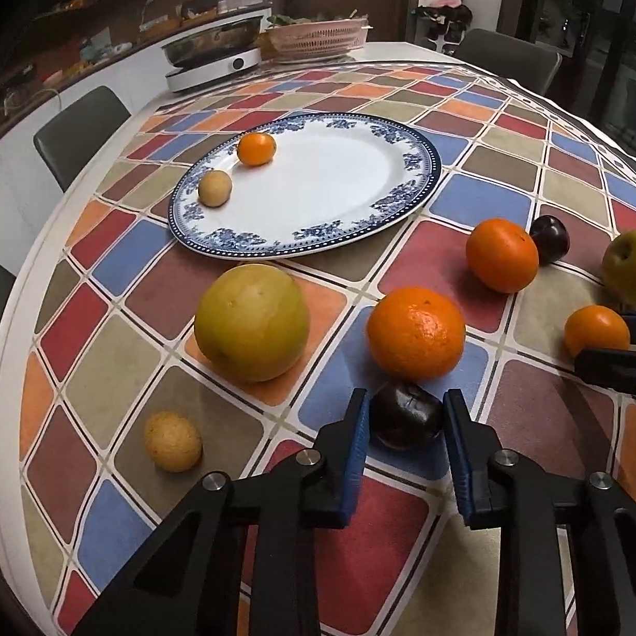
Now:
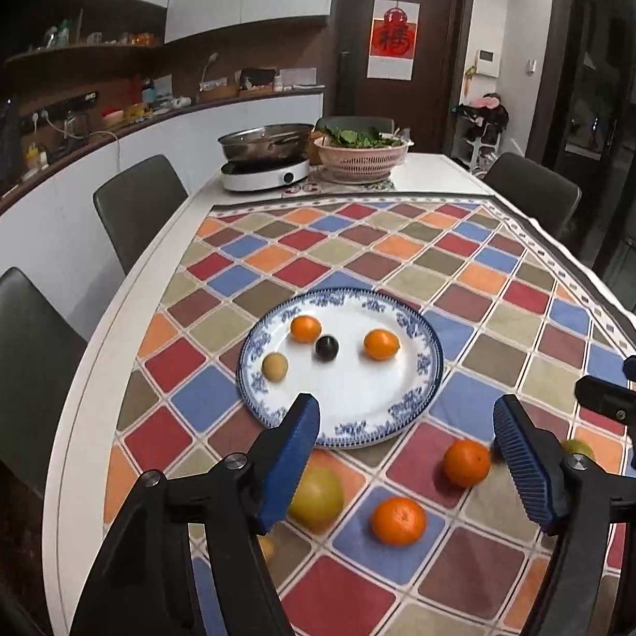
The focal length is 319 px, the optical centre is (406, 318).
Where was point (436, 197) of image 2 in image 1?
[402, 63]
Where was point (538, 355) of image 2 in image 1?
[550, 169]
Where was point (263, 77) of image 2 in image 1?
[206, 5]
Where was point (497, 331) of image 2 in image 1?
[496, 146]
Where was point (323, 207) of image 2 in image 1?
[278, 79]
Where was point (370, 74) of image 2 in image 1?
out of view
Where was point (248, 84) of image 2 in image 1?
[190, 13]
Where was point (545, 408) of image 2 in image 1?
[574, 213]
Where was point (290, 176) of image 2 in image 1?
[240, 62]
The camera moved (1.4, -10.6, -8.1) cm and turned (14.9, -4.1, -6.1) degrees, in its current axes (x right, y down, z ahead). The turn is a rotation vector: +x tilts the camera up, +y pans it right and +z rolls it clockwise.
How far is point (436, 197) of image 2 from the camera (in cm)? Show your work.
Match in image 1: (402, 63)
Lens distortion: too large to triangulate
Depth by eye ≈ 75.2 cm
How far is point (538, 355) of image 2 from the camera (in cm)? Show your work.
Match in image 1: (550, 169)
Lens distortion: too large to triangulate
Depth by eye ≈ 37.1 cm
